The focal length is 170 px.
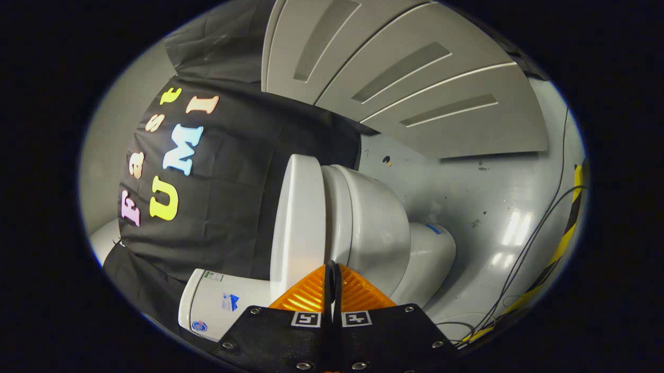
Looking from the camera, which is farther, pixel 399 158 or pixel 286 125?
pixel 286 125

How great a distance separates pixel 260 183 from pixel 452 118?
3.282 ft

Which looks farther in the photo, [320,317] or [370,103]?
[370,103]

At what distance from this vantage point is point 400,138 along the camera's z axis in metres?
0.41

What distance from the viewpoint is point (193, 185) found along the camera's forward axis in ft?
2.86

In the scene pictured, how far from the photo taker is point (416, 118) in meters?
0.29

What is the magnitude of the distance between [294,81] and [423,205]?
0.58 meters

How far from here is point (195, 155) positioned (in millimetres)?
884

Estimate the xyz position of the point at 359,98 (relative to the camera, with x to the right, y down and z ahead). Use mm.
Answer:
(49, -183, 276)

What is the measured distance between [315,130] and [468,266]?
1.16m

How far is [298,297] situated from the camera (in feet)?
0.29

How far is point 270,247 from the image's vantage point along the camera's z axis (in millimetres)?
975

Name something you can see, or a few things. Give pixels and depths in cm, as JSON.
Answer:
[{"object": "black cloth wall", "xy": [241, 207], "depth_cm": 95.1}, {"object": "small square black-and-white marker", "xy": [305, 319], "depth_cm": 5.9}]

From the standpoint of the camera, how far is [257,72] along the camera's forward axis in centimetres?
75.5

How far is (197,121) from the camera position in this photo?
88.1cm

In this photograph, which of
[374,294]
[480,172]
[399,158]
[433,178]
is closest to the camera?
[374,294]

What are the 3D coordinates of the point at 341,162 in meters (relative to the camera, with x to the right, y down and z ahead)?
(0.061, -0.179, 1.138)

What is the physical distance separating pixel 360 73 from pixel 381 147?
70.6 cm
